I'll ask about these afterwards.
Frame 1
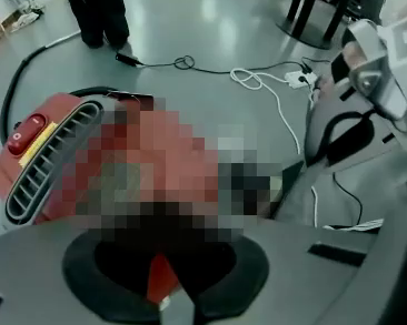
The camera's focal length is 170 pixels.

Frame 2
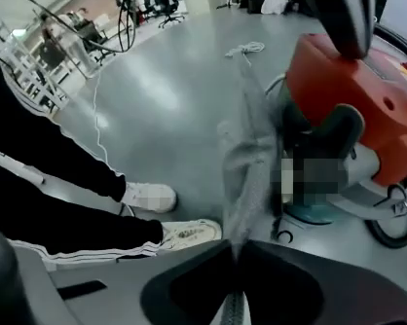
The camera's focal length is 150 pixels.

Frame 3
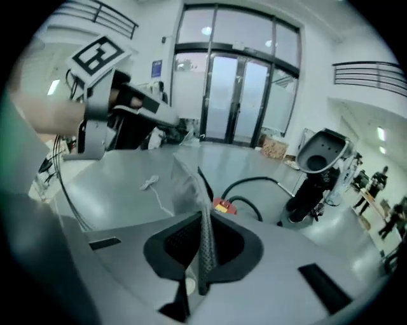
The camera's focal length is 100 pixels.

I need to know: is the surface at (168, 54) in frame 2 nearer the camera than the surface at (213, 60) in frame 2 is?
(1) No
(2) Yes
(1) No
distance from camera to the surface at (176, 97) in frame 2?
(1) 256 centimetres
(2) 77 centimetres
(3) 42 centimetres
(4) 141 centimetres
(2) 77 centimetres
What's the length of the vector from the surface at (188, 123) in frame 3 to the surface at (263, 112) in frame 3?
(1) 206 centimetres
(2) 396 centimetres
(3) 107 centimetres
(1) 206 centimetres
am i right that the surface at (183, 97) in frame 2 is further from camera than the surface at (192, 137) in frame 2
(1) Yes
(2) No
(1) Yes
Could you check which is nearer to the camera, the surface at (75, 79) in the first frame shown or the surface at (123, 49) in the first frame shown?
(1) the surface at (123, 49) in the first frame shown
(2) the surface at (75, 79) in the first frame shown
(2) the surface at (75, 79) in the first frame shown
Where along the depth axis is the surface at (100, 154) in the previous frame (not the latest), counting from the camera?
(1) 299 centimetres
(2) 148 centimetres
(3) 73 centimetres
(3) 73 centimetres
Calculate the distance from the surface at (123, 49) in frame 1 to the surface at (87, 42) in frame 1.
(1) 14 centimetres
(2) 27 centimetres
(2) 27 centimetres
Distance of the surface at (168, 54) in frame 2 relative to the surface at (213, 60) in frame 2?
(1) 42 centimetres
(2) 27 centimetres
(1) 42 centimetres
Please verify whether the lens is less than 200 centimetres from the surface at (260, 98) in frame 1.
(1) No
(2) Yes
(2) Yes
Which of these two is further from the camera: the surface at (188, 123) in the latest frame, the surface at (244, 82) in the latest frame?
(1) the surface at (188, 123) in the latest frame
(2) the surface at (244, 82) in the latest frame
(1) the surface at (188, 123) in the latest frame
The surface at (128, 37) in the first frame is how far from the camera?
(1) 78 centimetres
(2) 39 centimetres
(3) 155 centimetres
(1) 78 centimetres
